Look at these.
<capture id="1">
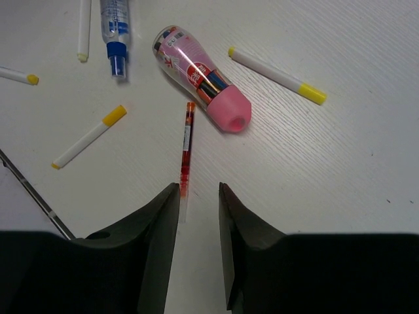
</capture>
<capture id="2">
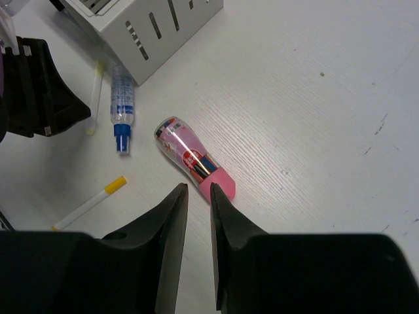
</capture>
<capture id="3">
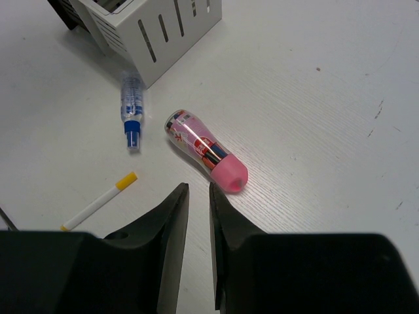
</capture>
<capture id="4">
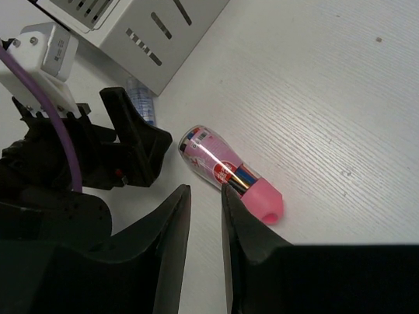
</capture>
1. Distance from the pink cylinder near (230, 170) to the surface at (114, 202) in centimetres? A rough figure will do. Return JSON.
{"value_cm": 17}
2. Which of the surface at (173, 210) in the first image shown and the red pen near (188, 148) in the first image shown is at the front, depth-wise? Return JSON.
{"value": "surface at (173, 210) in the first image shown"}
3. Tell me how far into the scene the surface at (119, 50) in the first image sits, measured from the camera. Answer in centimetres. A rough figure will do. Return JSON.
{"value_cm": 31}
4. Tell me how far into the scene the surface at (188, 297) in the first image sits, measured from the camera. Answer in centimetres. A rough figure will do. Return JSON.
{"value_cm": 30}
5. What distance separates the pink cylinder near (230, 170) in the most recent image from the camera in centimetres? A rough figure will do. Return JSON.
{"value_cm": 32}
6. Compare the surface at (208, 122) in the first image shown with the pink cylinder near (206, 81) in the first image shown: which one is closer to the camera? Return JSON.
{"value": "pink cylinder near (206, 81) in the first image shown"}
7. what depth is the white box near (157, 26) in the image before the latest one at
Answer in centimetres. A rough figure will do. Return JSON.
{"value_cm": 35}
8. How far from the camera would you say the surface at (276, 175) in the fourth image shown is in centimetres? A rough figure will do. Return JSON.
{"value_cm": 34}
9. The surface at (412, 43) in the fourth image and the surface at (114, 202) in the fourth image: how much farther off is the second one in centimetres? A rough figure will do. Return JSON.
{"value_cm": 8}
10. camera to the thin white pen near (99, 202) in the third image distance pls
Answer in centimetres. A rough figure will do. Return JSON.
{"value_cm": 36}
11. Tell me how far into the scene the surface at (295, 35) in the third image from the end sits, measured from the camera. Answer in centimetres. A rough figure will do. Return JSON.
{"value_cm": 39}
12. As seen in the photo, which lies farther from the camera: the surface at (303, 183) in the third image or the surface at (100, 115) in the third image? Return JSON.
{"value": "surface at (100, 115) in the third image"}
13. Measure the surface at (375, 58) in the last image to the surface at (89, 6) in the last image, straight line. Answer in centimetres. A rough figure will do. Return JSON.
{"value_cm": 34}
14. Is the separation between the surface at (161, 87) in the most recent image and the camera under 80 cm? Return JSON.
{"value": true}
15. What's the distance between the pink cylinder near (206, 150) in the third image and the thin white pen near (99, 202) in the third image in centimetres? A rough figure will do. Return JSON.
{"value_cm": 17}
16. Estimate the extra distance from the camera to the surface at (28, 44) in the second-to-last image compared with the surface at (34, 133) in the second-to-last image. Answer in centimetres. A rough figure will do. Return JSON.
{"value_cm": 6}
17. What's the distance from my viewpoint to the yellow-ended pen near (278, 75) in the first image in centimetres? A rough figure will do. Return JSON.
{"value_cm": 29}
